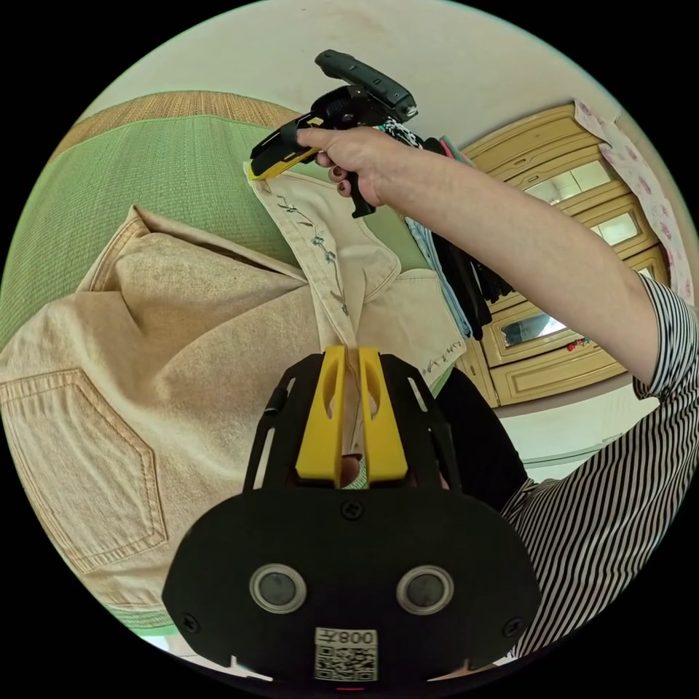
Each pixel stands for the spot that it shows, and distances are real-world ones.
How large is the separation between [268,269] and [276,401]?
13.8 centimetres

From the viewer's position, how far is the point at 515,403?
1.267 meters

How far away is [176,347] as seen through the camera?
123 mm

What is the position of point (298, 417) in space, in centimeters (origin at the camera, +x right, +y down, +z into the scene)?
(-2.2, 2.5, 7.9)

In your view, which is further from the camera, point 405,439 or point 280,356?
point 280,356

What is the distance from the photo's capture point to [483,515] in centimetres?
4.2

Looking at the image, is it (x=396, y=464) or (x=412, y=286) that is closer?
(x=396, y=464)

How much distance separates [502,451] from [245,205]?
0.599 metres

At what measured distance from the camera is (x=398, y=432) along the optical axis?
0.074 meters

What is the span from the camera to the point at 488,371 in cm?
135.3

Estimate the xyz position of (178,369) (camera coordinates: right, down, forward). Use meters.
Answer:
(-0.105, 0.008, 0.096)

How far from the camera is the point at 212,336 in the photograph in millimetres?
120

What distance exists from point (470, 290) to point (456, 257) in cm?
11.2

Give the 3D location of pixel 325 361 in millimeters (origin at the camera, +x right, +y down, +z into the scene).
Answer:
(-15, 3, 109)

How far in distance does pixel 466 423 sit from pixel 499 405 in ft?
4.585

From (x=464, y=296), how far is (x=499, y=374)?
1127 millimetres

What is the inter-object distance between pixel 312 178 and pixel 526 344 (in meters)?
1.533

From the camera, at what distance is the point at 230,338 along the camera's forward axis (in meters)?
0.129

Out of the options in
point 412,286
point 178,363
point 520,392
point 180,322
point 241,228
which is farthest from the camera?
point 520,392

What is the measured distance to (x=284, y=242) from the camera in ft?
0.712

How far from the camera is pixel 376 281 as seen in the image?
0.894 feet

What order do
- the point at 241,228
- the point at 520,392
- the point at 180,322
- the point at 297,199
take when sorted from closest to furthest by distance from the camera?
1. the point at 180,322
2. the point at 241,228
3. the point at 297,199
4. the point at 520,392

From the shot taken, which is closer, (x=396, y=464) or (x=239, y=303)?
(x=396, y=464)
